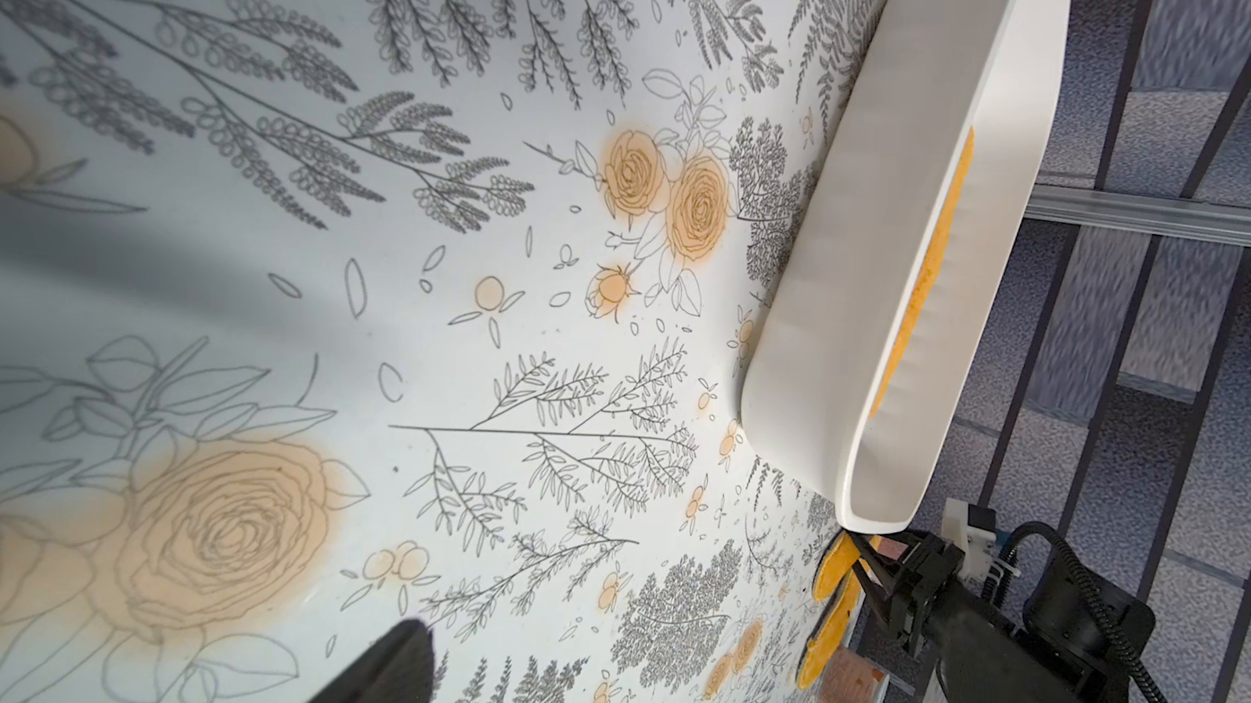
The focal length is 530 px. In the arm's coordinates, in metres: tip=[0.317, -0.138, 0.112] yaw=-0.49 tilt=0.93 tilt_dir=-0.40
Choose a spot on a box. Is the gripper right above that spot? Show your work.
Box: pixel (881, 200)
Where the gripper would land: (414, 456)
Error right in the picture ≈ 0.203 m
Error up in the picture ≈ 0.044 m
Picture right, in the arm's axes = (cos(yaw), sin(yaw)) = (cos(-0.49), sin(-0.49)) = (0.882, -0.471)
Picture up, in the arm's axes = (-sin(yaw), cos(yaw)) = (0.471, 0.882)
Move = error right × picture right + error up × picture up = 0.203 × (0.882, -0.471) + 0.044 × (0.471, 0.882) = (0.200, -0.057) m
New position = tip + move = (0.317, -0.138) + (0.200, -0.057) = (0.517, -0.195) m
Length of the move = √(0.200² + (-0.057)²) = 0.208 m
Lined up (within 0.02 m)? 0.208 ≥ 0.02, so no
